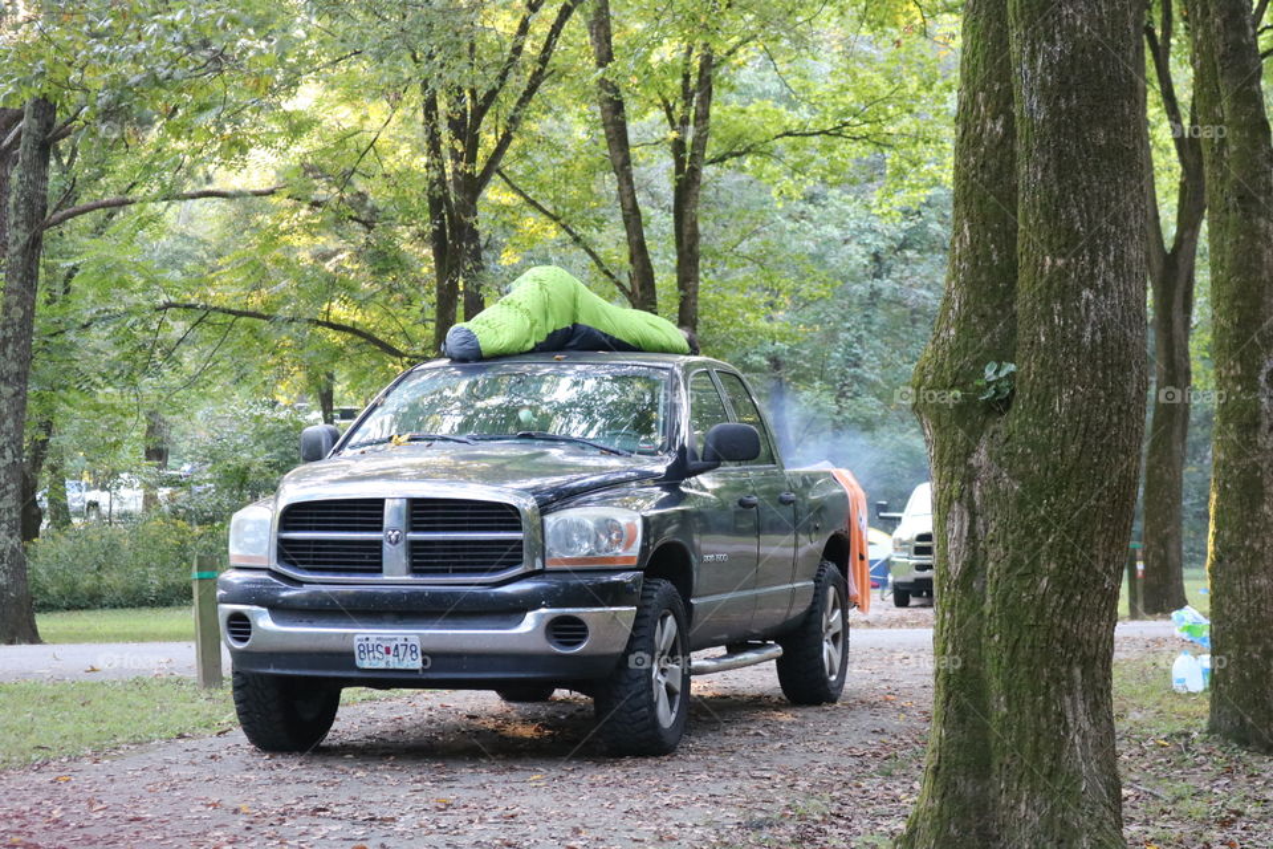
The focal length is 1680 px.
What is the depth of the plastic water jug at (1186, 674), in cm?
1218.8
